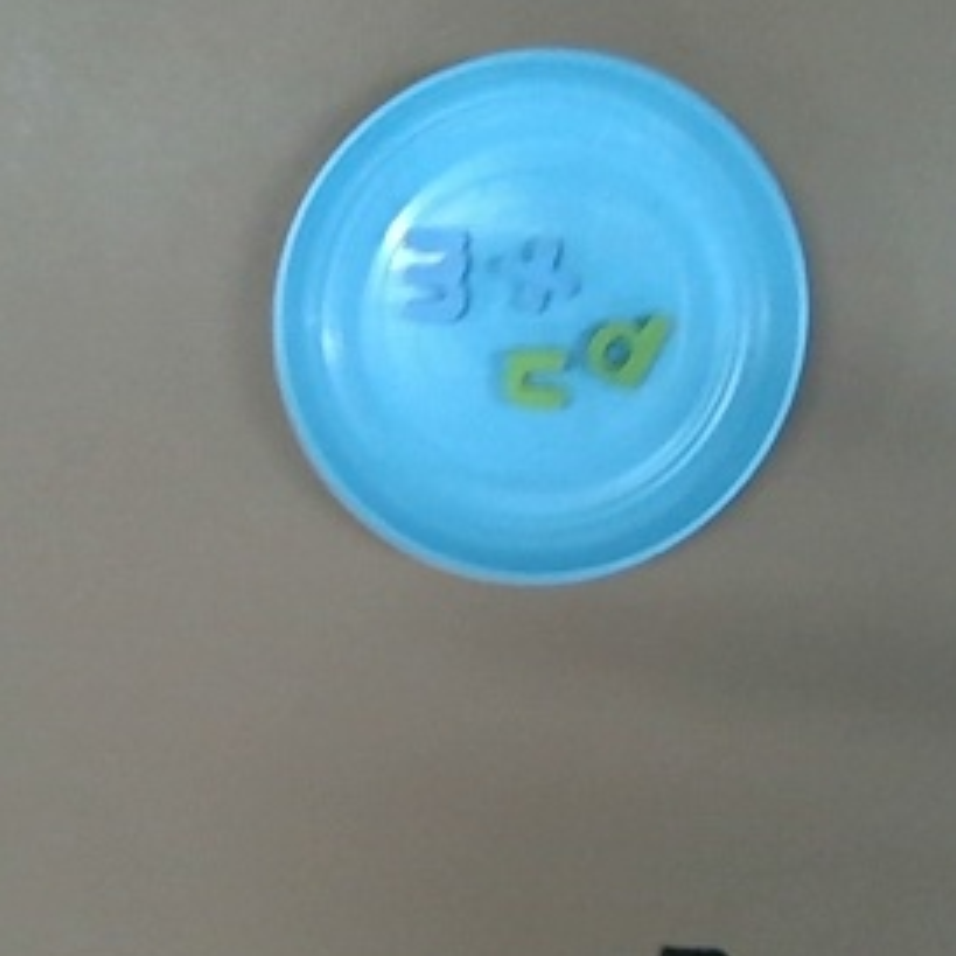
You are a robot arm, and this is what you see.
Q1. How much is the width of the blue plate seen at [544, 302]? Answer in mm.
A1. roughly 199 mm

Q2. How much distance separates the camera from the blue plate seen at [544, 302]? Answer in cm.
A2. roughly 52.9 cm

